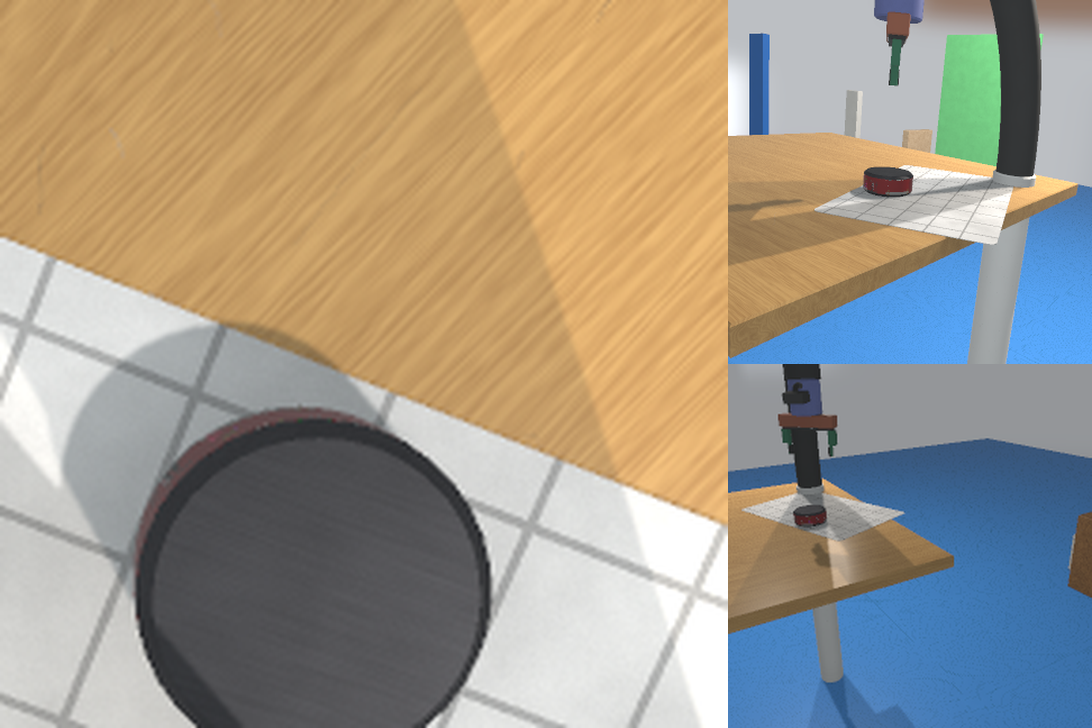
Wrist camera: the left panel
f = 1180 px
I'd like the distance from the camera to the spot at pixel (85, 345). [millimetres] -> 296 mm
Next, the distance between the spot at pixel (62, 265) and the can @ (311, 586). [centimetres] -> 10 cm
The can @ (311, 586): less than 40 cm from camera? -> Yes
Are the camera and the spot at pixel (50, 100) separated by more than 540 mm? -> No
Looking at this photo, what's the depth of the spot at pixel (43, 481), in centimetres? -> 30 cm
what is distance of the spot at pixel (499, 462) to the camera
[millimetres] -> 321 mm
